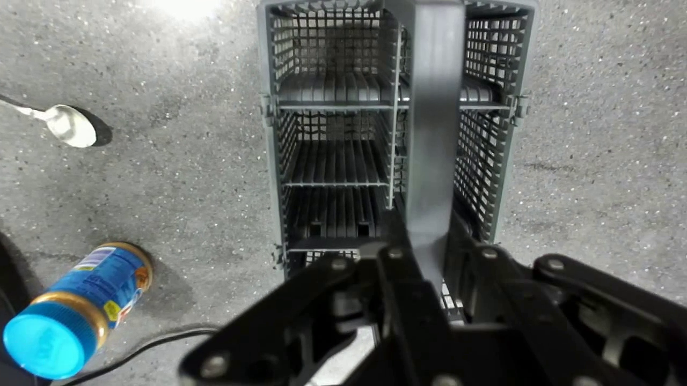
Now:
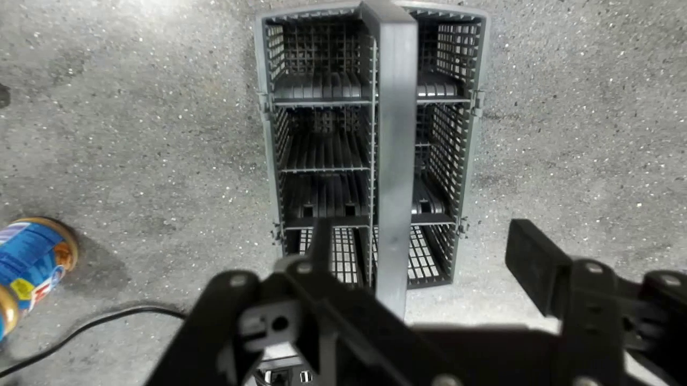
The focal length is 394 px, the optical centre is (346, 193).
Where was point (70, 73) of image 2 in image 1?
[166, 117]
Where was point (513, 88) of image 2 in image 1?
[570, 142]
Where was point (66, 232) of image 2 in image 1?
[144, 257]
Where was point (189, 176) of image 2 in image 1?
[261, 210]
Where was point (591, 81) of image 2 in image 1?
[645, 138]
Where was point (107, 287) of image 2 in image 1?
[173, 308]
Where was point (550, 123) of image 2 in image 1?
[603, 175]
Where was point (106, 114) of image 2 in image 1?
[193, 154]
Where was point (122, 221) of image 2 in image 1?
[195, 249]
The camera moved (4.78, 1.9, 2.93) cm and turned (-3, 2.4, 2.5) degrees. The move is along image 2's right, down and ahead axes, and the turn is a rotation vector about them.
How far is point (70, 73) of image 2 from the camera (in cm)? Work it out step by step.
Same point in image 1: (166, 117)
Lens distortion: small
Corrected for the turn = (166, 117) rotated by (3, -2.4, -2.5) degrees = (140, 102)
Shift in x = 140 - 70 = 70 px
Pixels from centre = 140 - 346 = -206 px
Depth = (focal length * move right - pixels from centre * move ahead) / shift = (394 * 4.78 - (-206) * 2.93) / 70 = (1883.32 - (-603.58)) / 70 = 2486.9 / 70 = 35.5 cm
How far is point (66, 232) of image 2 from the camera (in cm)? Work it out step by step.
Same point in image 1: (144, 257)
Lens distortion: small
Corrected for the turn = (144, 257) rotated by (3, -2.4, -2.5) degrees = (127, 246)
Shift in x = 127 - 66 = 61 px
Pixels from centre = 127 - 346 = -219 px
Depth = (focal length * move right - pixels from centre * move ahead) / shift = (394 * 4.78 - (-219) * 2.93) / 61 = (1883.32 - (-641.67)) / 61 = 2524.99 / 61 = 41.4 cm
